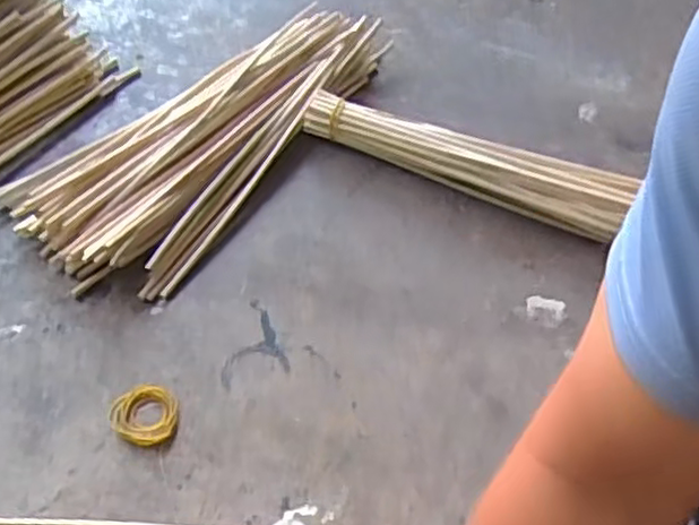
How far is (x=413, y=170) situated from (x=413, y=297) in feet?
0.534

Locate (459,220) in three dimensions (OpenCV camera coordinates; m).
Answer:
(0.114, -0.044, 0.806)

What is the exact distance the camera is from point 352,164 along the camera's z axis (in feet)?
2.766

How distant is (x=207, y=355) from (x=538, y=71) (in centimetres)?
58.9

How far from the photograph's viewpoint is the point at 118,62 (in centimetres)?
88.7

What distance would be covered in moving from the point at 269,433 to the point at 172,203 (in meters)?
0.259

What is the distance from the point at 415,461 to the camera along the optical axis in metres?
0.646

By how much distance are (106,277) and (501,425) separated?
0.382 meters

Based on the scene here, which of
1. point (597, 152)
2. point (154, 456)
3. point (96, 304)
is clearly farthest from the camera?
point (597, 152)

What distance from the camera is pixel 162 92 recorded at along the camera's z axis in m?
0.876

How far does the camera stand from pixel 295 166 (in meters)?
0.831

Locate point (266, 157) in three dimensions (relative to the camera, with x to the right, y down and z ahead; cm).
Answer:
(-9.1, -11.4, 82.5)

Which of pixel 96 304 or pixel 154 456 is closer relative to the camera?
pixel 154 456

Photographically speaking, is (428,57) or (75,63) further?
(428,57)

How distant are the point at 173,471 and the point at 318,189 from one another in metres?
0.334

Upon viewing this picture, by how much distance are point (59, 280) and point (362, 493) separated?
13.40 inches

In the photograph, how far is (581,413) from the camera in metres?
0.346

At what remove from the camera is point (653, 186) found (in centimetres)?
27.3

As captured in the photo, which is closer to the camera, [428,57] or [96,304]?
[96,304]

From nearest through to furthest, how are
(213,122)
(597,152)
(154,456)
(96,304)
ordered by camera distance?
(154,456) < (96,304) < (213,122) < (597,152)

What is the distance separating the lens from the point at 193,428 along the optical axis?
63.1 cm

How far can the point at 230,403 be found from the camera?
0.649 meters

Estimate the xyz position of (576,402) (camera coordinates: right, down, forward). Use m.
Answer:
(0.100, 0.062, 0.349)
